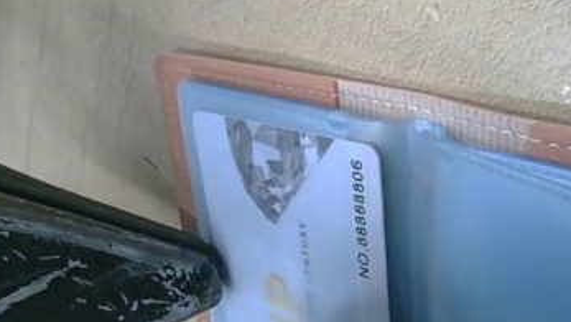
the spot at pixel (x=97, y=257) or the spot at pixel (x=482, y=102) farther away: spot at pixel (x=97, y=257)
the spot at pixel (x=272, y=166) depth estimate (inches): 6.0
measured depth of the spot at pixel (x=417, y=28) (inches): 5.0
